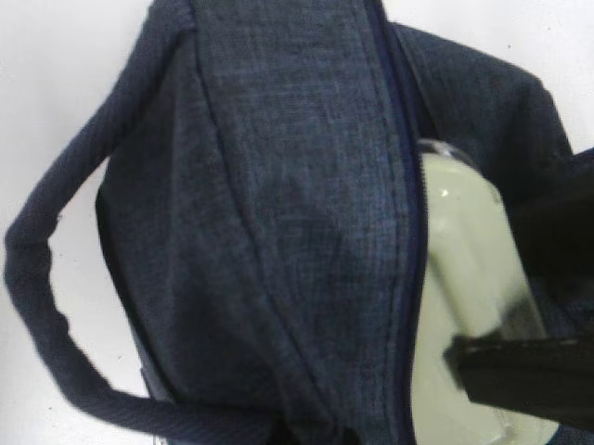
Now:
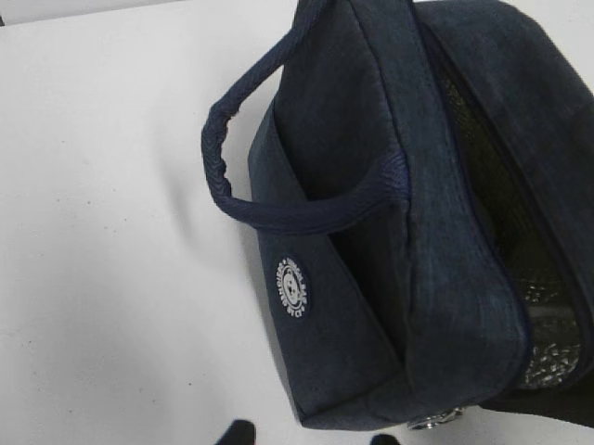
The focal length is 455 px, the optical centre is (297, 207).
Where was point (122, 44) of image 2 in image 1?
out of view
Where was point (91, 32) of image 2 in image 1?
out of view
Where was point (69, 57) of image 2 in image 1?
out of view
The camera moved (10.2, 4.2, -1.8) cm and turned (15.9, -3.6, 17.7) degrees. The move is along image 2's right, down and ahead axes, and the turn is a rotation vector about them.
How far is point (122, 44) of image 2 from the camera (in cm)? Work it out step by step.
Match in image 1: out of view, so can't triangulate
Estimated depth ≈ 25.9 cm
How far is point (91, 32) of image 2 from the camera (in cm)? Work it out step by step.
Match in image 1: out of view, so can't triangulate
Estimated depth ≈ 26.0 cm
